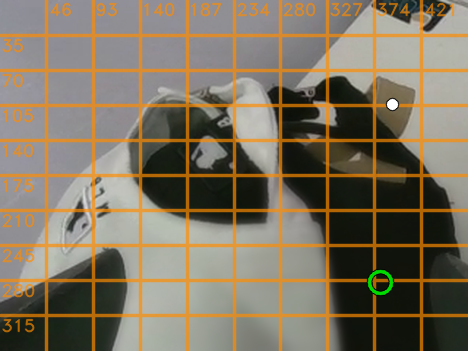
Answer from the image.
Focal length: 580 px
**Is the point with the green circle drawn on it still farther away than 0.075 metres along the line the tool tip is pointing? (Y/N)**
N.

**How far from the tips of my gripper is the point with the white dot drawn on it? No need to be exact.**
0.13 metres.

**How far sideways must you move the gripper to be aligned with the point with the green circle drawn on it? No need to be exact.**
Right by 0.04 metres.

